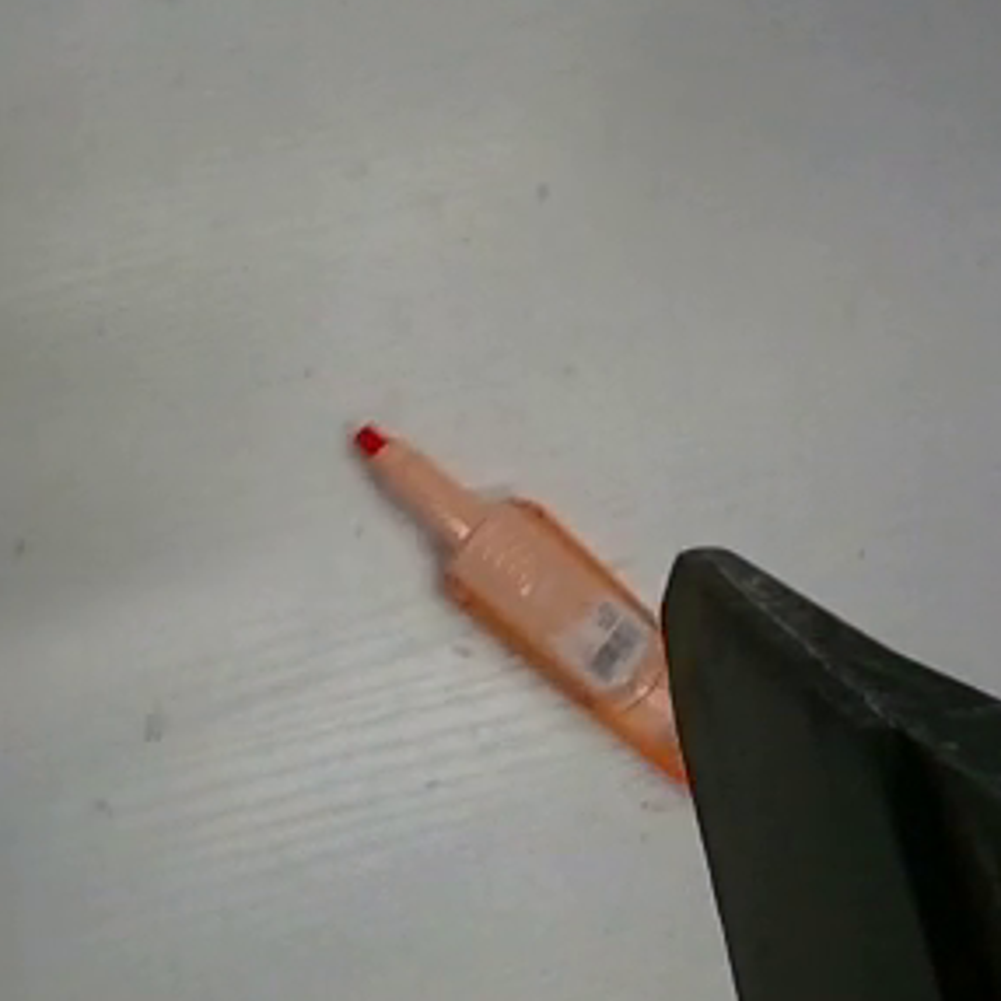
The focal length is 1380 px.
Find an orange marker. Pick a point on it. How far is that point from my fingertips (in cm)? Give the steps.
Where the fingertips would meet: at (284, 574), depth ≈ 14.9 cm
Orange marker: at (519, 572), depth ≈ 28.2 cm
Ahead = object depth − fingertip depth = 28.2 − 14.9 = 13.3 cm
Right of the fingertips ≈ 4.3 cm
Down from the fingertips ≈ 1.5 cm
Straight-line distance = √(ahead² + right² + down²) = √(13.3² + 4.3² + 1.5²) = 14.1 cm
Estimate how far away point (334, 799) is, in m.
0.287
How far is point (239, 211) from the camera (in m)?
0.282
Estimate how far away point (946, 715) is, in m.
0.093
